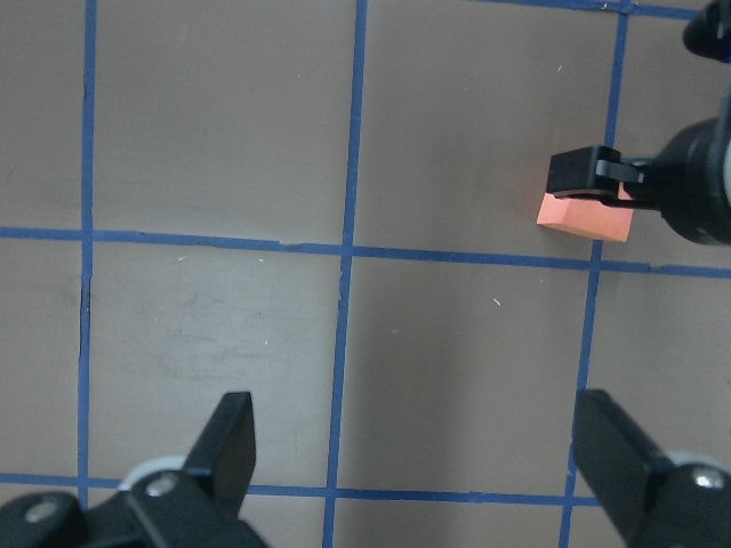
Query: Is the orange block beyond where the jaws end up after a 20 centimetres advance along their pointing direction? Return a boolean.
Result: True
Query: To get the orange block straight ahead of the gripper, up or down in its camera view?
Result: Up
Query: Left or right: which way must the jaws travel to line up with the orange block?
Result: Right
